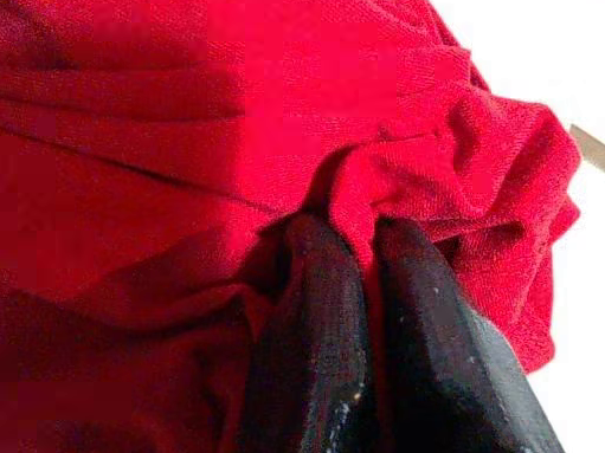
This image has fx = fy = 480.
How far is pixel column 423, row 13 from me, looking through this camera?
Answer:
about 0.110 m
Is the separation between pixel column 397, row 75 and the camera under 0.071 m? True or false?
Answer:
false
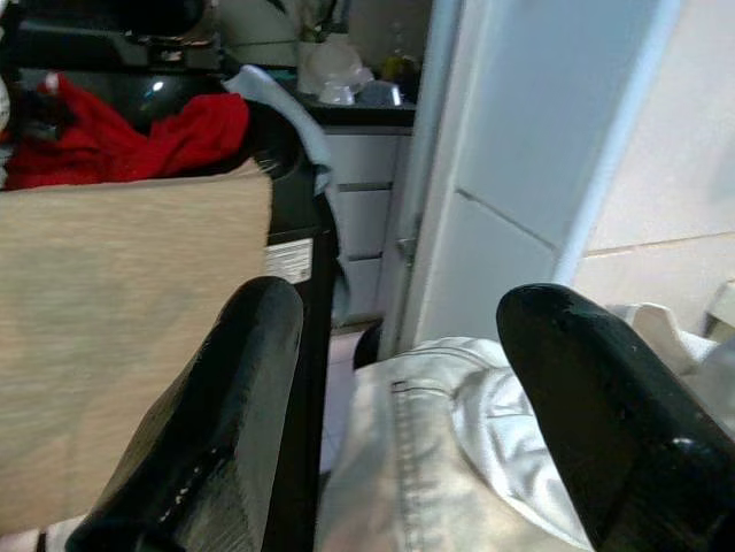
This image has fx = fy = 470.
How far is pixel column 534, row 211 from me, looking through this camera?
Answer:
about 0.318 m
Is the separation between pixel column 187, row 48 and the camera under 1 m? True or false?
Answer:
true
